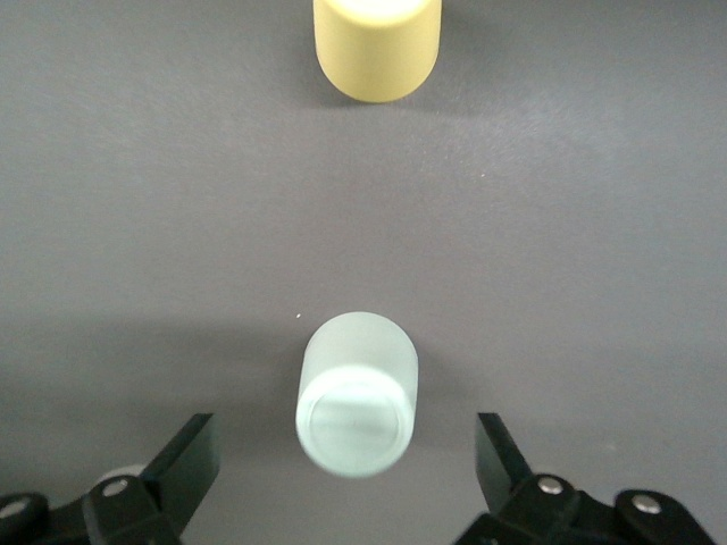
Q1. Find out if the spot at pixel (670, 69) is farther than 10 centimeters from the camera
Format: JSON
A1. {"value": true}

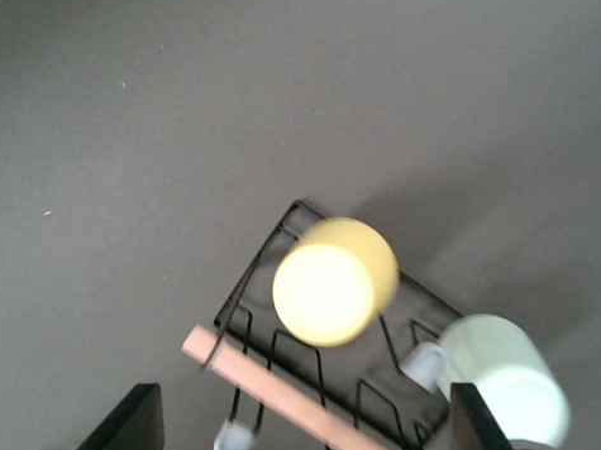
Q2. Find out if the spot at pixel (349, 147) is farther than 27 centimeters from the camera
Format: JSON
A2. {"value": true}

